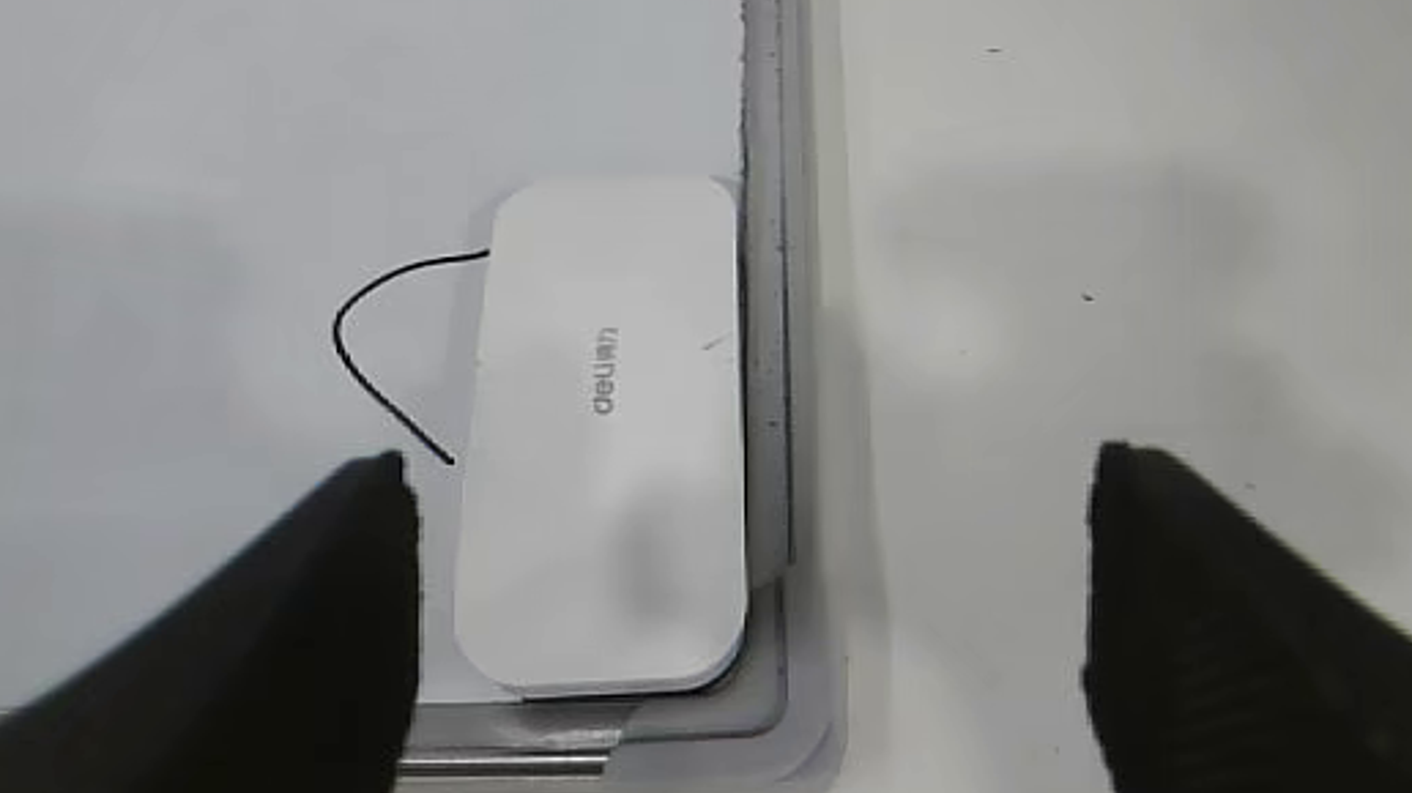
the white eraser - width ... 6.1 centimetres
